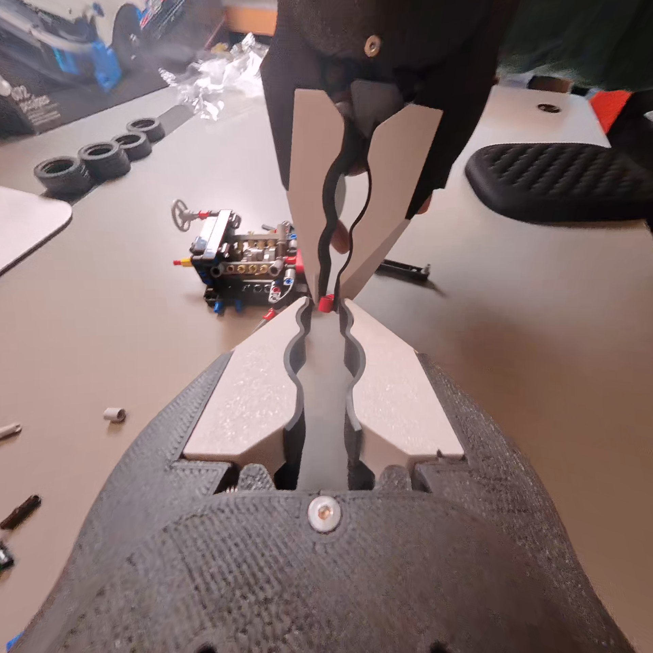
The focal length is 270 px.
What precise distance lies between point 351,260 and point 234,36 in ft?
2.321

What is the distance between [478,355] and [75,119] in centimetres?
59.5

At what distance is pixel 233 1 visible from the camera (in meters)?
0.524

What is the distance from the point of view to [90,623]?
0.126 feet

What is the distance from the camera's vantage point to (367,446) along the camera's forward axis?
6.9 centimetres

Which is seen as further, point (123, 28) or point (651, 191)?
point (123, 28)

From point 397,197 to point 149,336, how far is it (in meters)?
0.189

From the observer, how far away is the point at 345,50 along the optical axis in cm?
10.5

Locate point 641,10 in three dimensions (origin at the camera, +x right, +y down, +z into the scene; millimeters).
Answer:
(159, -159, 138)

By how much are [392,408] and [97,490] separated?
0.171 m

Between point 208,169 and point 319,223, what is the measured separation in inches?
10.47

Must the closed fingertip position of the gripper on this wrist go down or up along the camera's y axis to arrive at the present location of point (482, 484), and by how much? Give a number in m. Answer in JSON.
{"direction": "down", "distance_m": 0.048}

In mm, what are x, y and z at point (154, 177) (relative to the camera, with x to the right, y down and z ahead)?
(-197, -170, 313)

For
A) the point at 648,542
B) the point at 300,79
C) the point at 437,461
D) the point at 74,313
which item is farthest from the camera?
the point at 74,313

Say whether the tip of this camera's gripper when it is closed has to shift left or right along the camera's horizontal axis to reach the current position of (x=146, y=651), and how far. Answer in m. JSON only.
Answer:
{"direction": "left", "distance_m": 0.024}

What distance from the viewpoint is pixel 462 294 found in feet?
0.734

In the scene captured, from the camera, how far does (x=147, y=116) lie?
40.3 centimetres

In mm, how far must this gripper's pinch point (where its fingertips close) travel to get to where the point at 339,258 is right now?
104

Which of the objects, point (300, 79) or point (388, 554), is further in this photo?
point (300, 79)

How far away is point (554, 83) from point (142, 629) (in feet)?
2.546

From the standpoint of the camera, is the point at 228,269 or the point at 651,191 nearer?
the point at 228,269

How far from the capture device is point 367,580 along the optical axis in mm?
43

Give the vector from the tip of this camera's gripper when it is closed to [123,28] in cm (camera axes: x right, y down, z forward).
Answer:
(-28.7, -40.8, 23.5)

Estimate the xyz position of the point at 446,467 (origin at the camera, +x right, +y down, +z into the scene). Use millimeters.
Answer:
(27, 32, 62)

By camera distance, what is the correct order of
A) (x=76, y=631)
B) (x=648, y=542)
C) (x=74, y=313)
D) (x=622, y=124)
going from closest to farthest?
(x=76, y=631) → (x=648, y=542) → (x=74, y=313) → (x=622, y=124)

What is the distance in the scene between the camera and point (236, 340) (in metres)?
0.199

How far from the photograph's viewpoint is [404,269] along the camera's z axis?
22.7 centimetres
